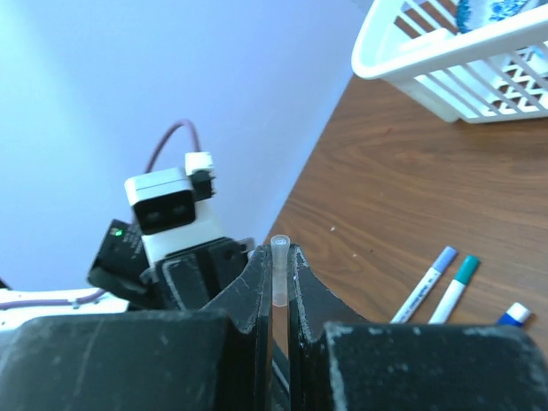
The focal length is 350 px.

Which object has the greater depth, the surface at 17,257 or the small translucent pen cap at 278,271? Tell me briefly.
The surface at 17,257 is deeper.
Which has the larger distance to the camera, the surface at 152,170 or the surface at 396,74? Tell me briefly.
The surface at 152,170.
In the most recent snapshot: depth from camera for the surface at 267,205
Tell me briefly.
I'd estimate 0.822 meters.
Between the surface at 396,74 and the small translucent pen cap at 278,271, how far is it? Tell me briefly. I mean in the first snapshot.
~0.330 meters
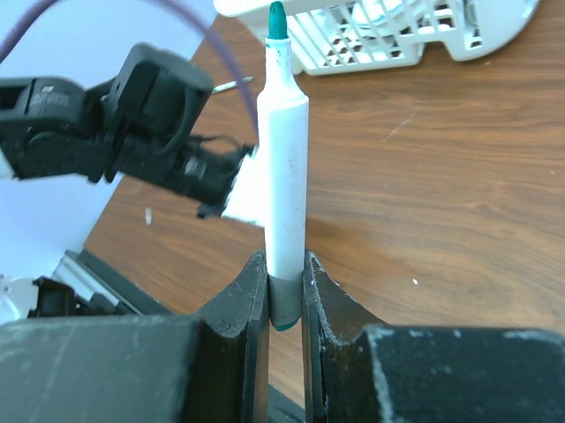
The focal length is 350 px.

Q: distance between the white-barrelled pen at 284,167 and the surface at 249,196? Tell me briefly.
Just about 0.243 meters.
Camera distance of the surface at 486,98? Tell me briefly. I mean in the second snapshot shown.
The depth is 0.380 meters.
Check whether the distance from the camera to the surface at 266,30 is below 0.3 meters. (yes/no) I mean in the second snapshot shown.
No.
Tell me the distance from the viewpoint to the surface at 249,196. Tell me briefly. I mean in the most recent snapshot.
The surface at 249,196 sits about 0.330 meters away.
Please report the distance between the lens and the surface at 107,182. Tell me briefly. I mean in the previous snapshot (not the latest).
The camera is 0.695 meters from the surface at 107,182.
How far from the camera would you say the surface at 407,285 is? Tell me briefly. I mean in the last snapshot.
It's roughly 0.345 meters from the lens.
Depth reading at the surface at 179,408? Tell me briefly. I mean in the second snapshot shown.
0.034 meters, roughly.
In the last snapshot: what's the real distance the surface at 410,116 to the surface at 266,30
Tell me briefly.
They're about 0.221 meters apart.
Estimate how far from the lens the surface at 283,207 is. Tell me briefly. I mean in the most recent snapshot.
About 0.097 meters.
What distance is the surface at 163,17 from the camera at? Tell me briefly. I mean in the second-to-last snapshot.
0.679 meters, roughly.
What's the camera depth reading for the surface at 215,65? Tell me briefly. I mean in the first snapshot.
That's 0.730 meters.
